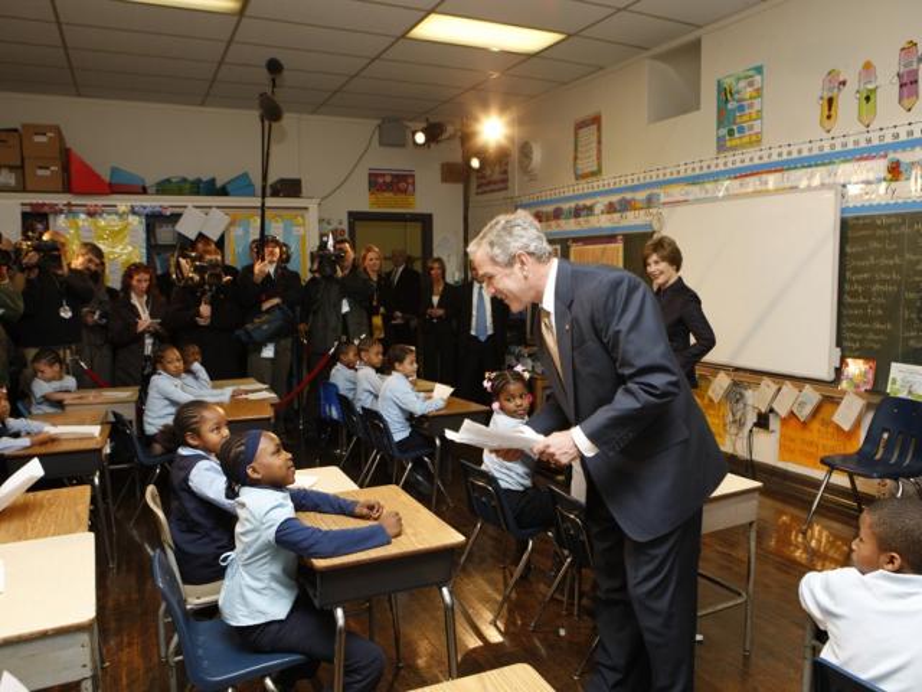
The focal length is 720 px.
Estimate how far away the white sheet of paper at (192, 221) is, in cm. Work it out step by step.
Edges: (198, 208), (184, 237)
Real size ≈ 32.1 cm
Size in the image = √((198 − 184)² + (237 − 208)²) = 32 px
Distance = focal length × real size ÷ size in the image = 720 × 32.1 ÷ 32 = 722.2 cm
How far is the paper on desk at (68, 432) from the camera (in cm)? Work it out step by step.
Edges: (43, 431), (100, 431)
Real size ≈ 27.8 cm
Size in the image = 100 − 43 = 57 px
Distance = focal length × real size ÷ size in the image = 720 × 27.8 ÷ 57 = 351.2 cm
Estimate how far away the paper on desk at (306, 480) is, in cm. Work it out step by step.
Edges: (293, 480), (318, 480)
Real size ≈ 9.4 cm
Size in the image = 318 − 293 = 25 px
Distance = focal length × real size ÷ size in the image = 720 × 9.4 ÷ 25 = 270.7 cm
